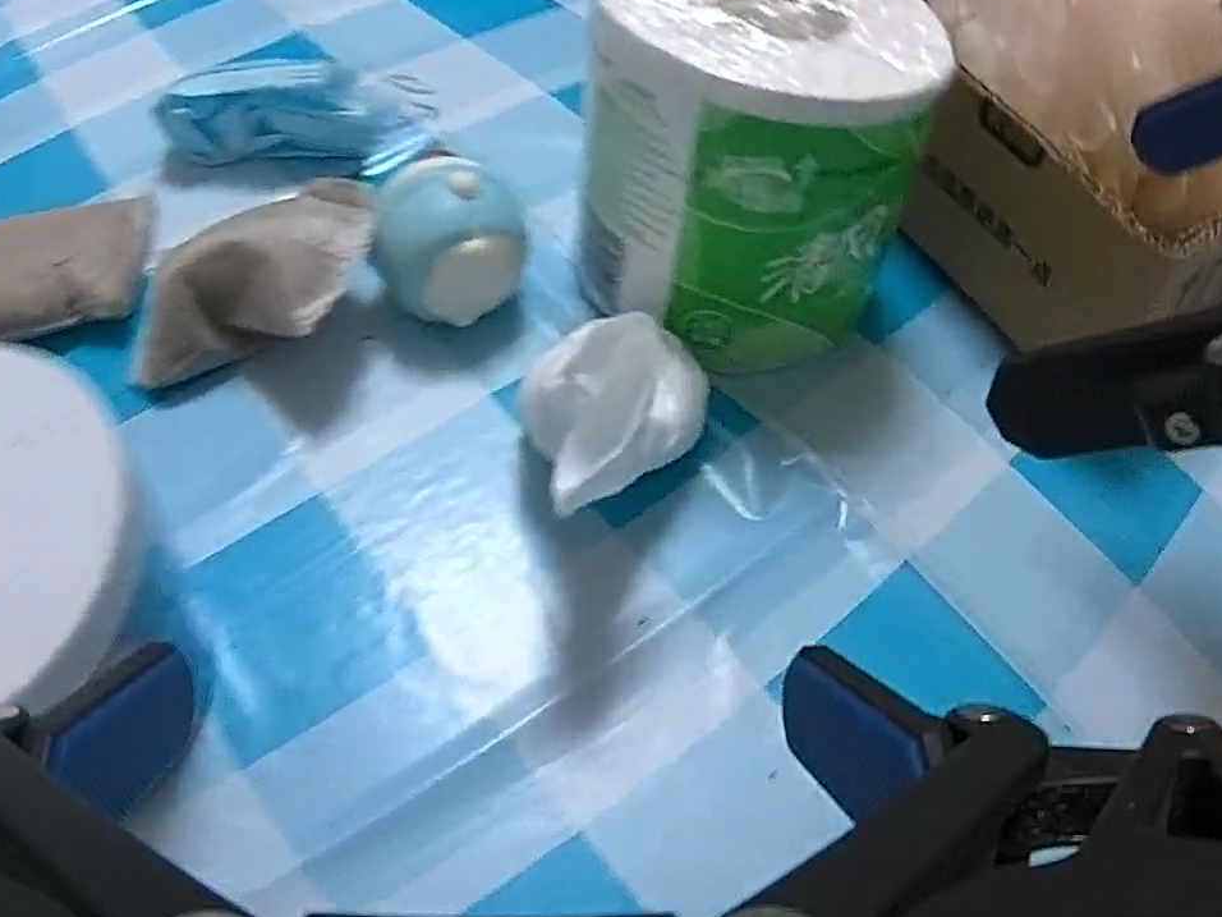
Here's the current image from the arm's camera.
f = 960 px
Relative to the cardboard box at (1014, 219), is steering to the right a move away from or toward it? toward
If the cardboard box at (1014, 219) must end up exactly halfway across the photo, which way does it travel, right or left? left
